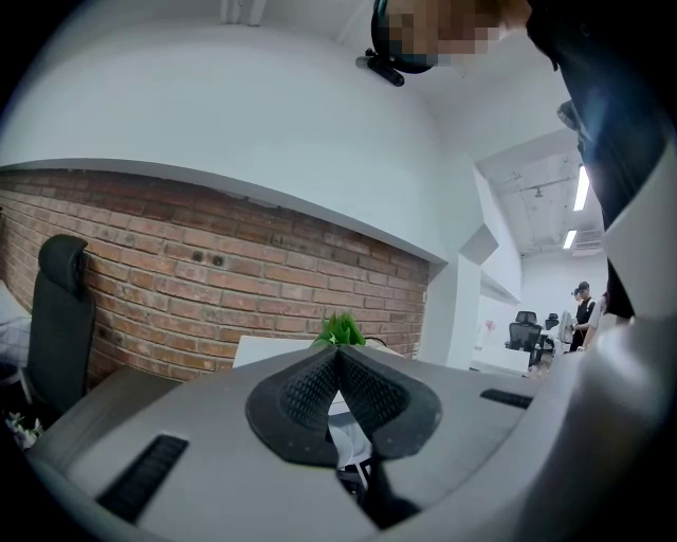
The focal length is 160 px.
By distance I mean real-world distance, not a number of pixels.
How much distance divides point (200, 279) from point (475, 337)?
1487 mm

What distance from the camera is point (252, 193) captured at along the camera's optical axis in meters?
0.42

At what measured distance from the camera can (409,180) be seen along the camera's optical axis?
2.253 ft

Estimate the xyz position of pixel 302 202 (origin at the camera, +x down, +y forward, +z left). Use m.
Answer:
(-0.200, 0.454, 0.108)

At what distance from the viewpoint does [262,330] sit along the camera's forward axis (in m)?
0.48

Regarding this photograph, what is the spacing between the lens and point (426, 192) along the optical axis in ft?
2.47

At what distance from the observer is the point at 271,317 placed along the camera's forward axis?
0.50m

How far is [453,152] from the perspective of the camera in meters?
0.84

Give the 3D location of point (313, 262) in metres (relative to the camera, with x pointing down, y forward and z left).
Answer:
(-0.026, 0.579, 0.089)

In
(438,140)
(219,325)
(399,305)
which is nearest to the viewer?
(219,325)

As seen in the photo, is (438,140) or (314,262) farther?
(438,140)

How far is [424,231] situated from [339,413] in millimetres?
767

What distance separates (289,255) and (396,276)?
521 millimetres

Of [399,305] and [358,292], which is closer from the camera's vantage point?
[358,292]

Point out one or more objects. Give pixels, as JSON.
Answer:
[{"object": "black chair", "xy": [58, 319]}]

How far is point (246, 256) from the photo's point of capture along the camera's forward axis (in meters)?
0.47

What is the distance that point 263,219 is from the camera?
0.50 meters

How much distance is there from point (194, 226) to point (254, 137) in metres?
0.34
